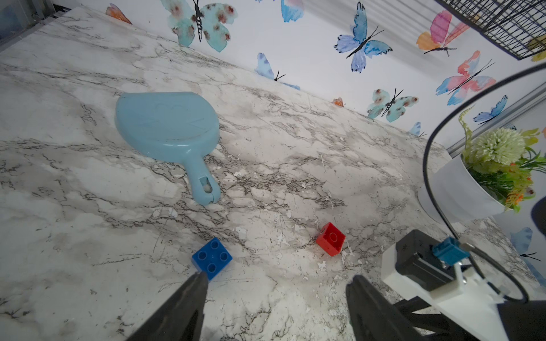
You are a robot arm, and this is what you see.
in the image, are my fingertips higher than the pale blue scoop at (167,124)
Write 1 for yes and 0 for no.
0
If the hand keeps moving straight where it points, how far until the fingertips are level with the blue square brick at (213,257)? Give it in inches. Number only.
3.3
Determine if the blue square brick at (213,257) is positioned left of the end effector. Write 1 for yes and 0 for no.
1
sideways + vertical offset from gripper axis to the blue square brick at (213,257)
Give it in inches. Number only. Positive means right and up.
[-2.7, -3.2]
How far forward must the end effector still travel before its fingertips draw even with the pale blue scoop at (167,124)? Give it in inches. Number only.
8.3
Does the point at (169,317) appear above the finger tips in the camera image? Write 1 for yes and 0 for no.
0
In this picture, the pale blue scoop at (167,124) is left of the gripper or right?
left
